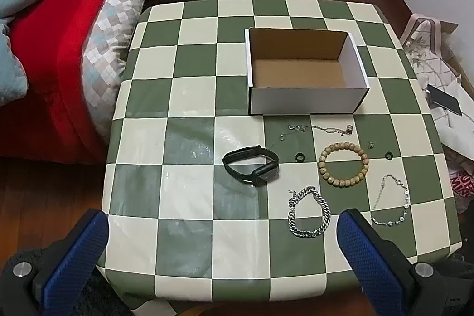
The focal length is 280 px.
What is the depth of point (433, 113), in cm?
67.7
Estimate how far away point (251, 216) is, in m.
0.353
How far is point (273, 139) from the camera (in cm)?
40.2
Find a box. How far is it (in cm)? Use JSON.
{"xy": [298, 71], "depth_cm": 45.7}
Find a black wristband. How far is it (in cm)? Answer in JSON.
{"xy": [265, 172], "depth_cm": 34.9}
